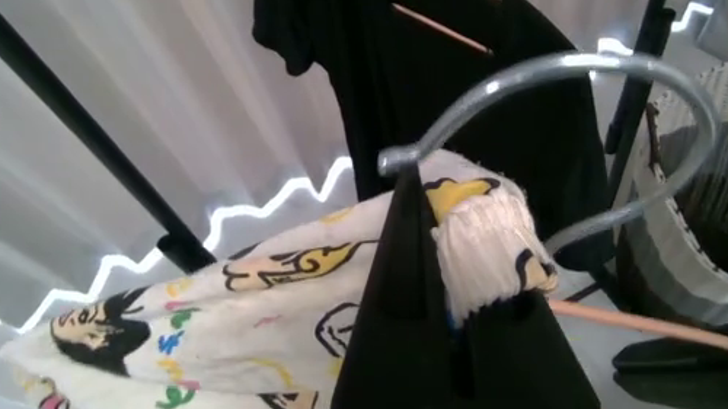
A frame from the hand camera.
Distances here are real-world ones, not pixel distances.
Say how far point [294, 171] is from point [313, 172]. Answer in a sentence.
The segment joining point [294, 171] and point [313, 172] has a length of 2.3 in.
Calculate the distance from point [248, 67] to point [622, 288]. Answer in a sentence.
The distance of point [248, 67] from point [622, 288] is about 41.4 in.
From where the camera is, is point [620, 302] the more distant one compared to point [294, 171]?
no
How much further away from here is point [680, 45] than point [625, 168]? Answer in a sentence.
The front-to-back separation from point [625, 168] back to point [680, 45] is 25.5 in.
